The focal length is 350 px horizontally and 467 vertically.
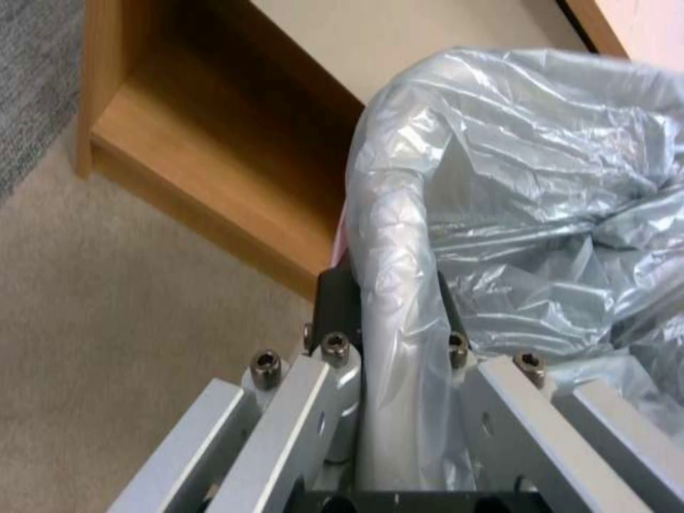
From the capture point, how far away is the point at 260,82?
0.577m

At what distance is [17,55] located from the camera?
17.14 inches

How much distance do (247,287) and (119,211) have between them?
17.5 centimetres

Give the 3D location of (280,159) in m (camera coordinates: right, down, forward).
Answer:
(-0.094, -0.112, 0.538)

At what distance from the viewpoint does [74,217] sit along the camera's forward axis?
40.1cm

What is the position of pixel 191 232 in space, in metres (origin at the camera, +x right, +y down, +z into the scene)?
(-0.206, -0.024, 0.478)

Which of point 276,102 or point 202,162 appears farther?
point 276,102

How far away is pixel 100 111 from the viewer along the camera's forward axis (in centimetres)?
38.4

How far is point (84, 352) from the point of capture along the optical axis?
358 millimetres

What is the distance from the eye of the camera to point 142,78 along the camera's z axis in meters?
0.442

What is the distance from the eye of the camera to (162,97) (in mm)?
449

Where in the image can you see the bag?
(399, 285)

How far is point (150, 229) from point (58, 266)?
0.334 ft

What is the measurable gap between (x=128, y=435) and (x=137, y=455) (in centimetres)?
1.8

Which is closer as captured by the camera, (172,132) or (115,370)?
(115,370)

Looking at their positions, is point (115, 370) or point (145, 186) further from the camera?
point (145, 186)

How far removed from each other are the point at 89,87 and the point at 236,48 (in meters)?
0.271

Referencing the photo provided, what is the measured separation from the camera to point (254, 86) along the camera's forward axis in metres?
0.563
